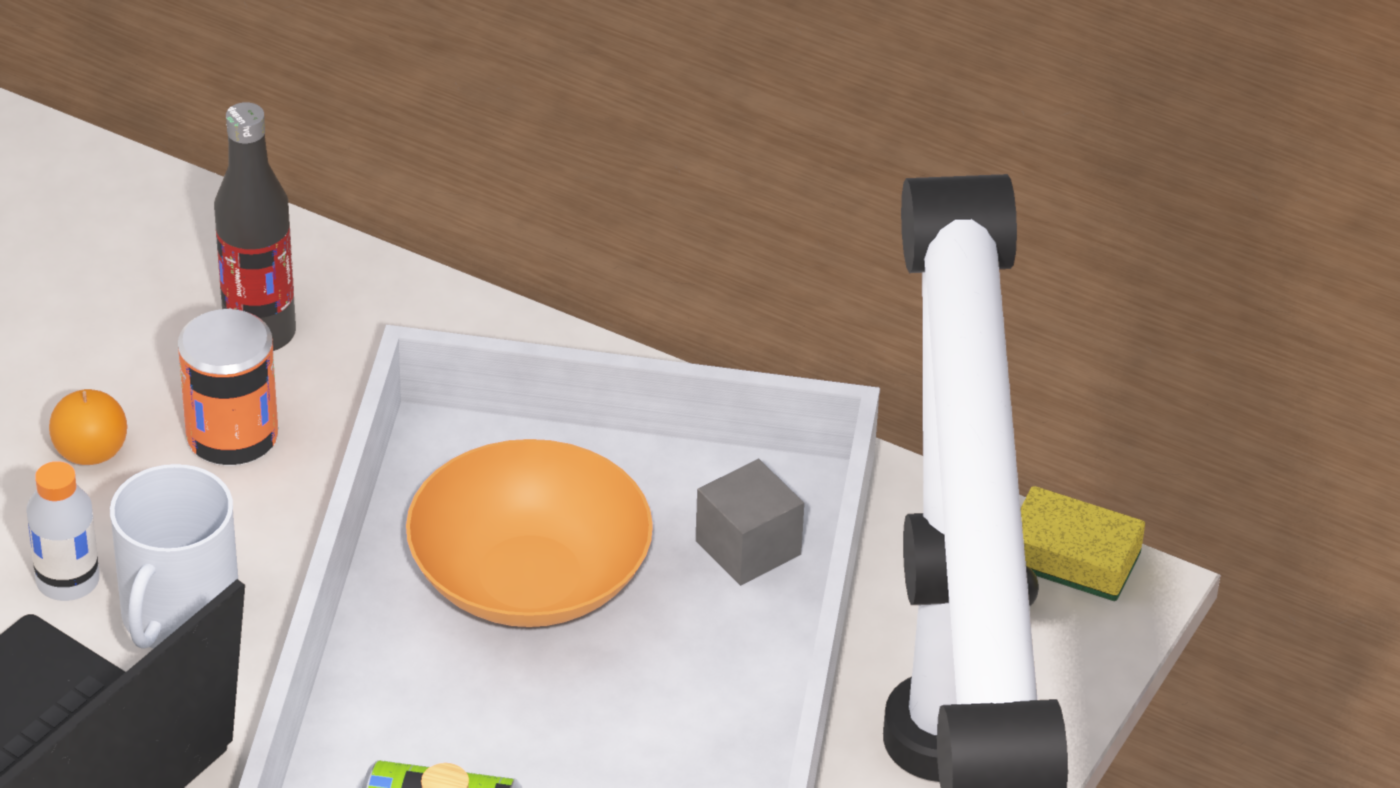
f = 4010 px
Question: Could you estimate how far the can at pixel (228, 387) is from the camera in feet?
Answer: 10.3 feet.

Question: I'd like the distance from the camera to the sponge at pixel (1079, 543). I need it in feet.
Answer: 10.2 feet.

Question: distance from the can at pixel (228, 387) to the bowl at pixel (529, 531) in feet?
Answer: 0.9 feet.

Question: Of the point at (1070, 258) and the bottle at pixel (62, 534), which has the smaller depth?
Answer: The bottle at pixel (62, 534).

